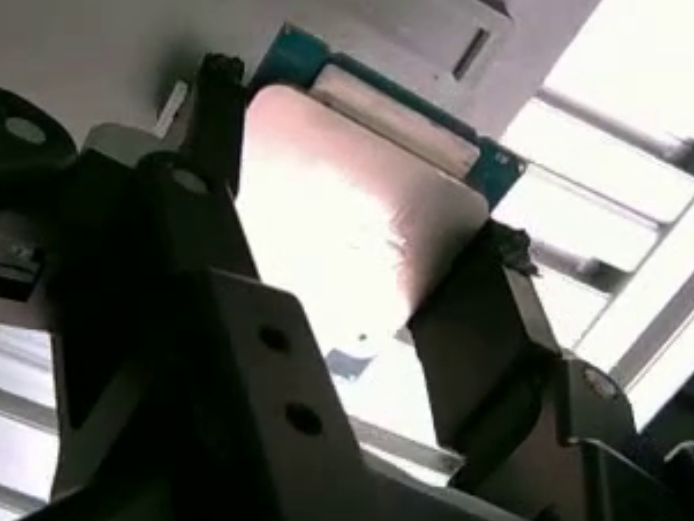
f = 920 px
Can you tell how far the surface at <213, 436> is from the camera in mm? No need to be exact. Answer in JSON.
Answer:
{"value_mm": 77}
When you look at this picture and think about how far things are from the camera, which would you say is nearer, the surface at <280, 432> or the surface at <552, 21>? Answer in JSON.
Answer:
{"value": "surface at <280, 432>"}
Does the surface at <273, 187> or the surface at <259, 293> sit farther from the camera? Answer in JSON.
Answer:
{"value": "surface at <273, 187>"}
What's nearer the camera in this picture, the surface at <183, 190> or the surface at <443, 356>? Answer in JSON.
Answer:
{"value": "surface at <183, 190>"}
